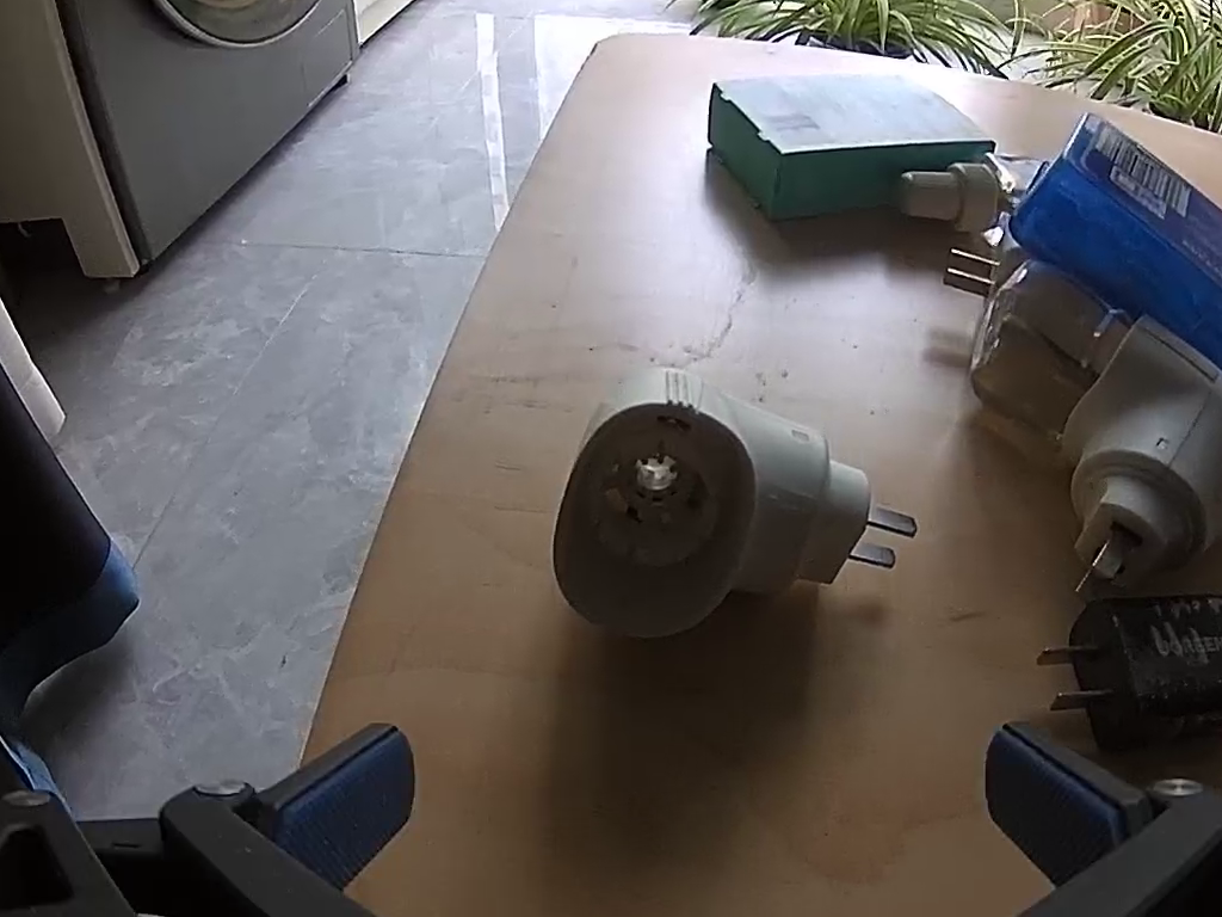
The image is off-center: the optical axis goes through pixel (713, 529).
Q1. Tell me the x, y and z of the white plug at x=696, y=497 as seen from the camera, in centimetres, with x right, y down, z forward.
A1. (-0.1, -0.6, 16.8)

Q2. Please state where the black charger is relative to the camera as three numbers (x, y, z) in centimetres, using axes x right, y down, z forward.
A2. (9.9, 3.0, 17.0)

